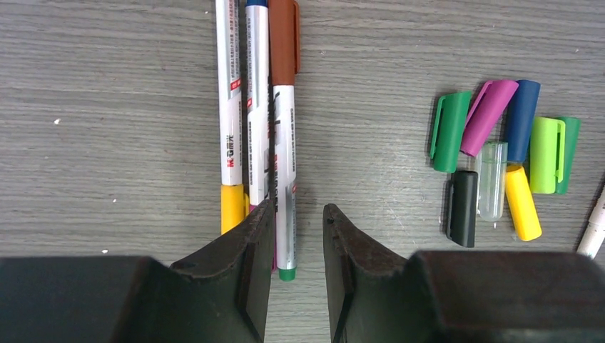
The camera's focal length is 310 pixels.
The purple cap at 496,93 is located 11.6 cm from the end effector's fingertips.
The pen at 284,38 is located 8.0 cm from the end effector's fingertips.
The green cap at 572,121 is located 15.1 cm from the end effector's fingertips.
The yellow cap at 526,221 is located 12.7 cm from the end effector's fingertips.
